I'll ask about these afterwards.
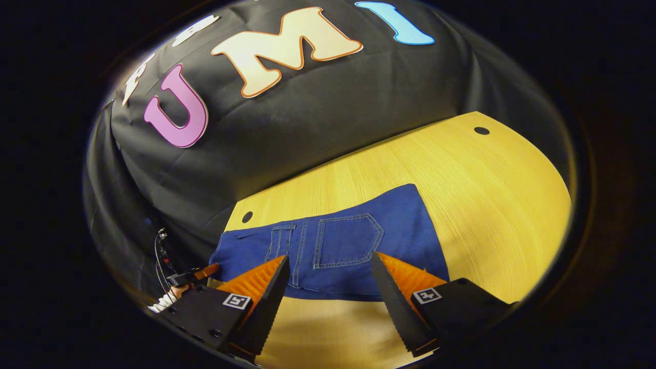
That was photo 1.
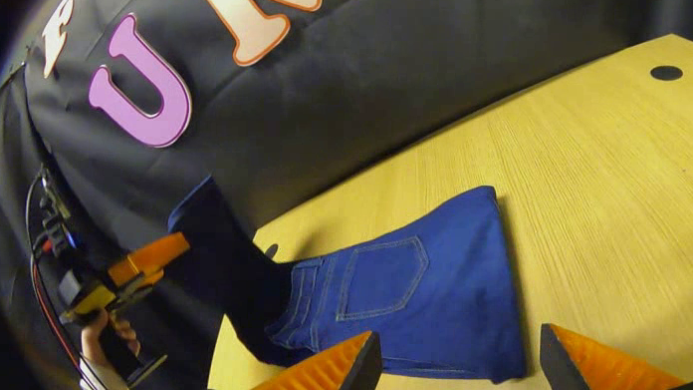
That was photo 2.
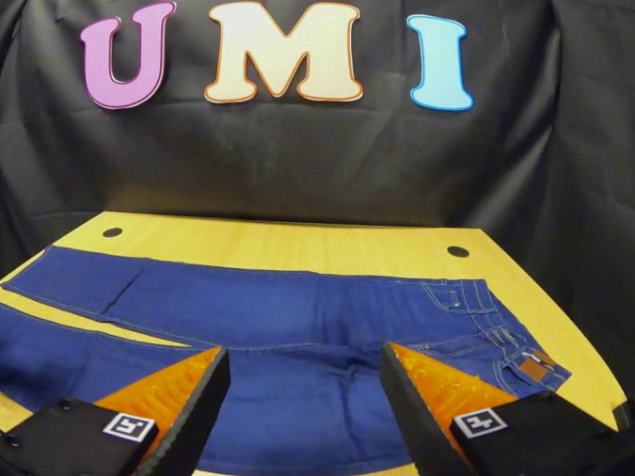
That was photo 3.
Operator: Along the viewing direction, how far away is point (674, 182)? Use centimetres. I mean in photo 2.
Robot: 18.9cm.
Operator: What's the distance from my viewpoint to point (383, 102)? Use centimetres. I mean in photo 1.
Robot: 39.5cm.
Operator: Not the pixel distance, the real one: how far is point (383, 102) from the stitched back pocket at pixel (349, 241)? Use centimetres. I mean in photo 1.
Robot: 42.2cm.
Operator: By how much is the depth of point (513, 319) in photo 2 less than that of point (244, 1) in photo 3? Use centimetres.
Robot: 21.3cm.
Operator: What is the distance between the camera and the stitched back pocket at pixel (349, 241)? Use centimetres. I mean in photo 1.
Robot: 26.8cm.
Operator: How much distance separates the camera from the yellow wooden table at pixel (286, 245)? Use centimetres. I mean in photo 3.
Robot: 60.5cm.
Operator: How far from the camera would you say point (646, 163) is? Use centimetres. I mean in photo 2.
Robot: 22.7cm.
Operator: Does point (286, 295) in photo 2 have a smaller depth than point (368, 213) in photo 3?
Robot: Yep.
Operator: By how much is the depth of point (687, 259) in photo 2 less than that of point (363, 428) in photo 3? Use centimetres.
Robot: 10.3cm.
